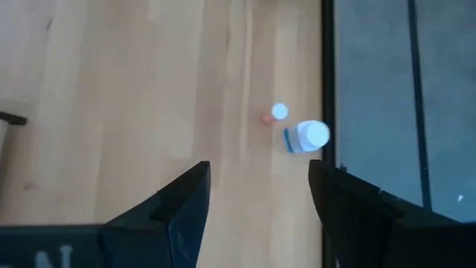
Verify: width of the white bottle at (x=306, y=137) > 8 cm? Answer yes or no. no
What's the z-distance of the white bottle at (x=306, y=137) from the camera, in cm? around 36.8 cm
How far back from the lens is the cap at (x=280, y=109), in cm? around 38.7 cm
